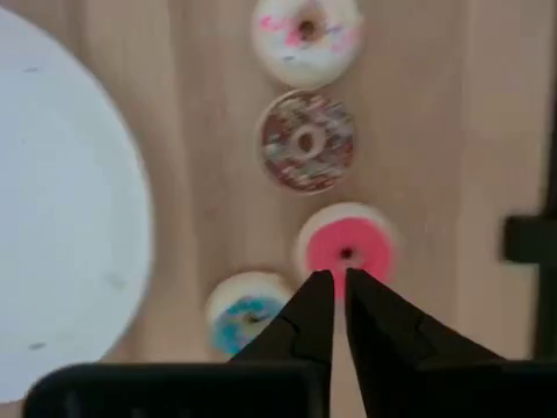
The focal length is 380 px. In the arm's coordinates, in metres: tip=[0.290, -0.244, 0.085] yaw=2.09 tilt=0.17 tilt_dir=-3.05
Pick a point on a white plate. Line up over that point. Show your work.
White plate: pixel (37, 199)
Going straight down, the gripper lands at: (309, 218)
Gap right in the picture ≈ -0.134 m
Gap up in the picture ≈ 0.011 m
Picture right, in the arm's axes = (cos(yaw), sin(yaw)) = (cos(2.09), sin(2.09)) = (-0.496, 0.868)
Picture up, in the arm's axes = (-sin(yaw), cos(yaw)) = (-0.868, -0.496)
Move = gap right * picture right + gap up * picture up = -0.134 * (-0.496, 0.868) + 0.011 * (-0.868, -0.496) = (0.057, -0.122) m
Goal = tip + move = (0.290, -0.244) + (0.057, -0.122) = (0.347, -0.366) m
Distance to move = sqrt(0.057^2 + (-0.122)^2) = 0.135 m
Already lined up (within 0.02 m)? 0.135 >= 0.02, so no
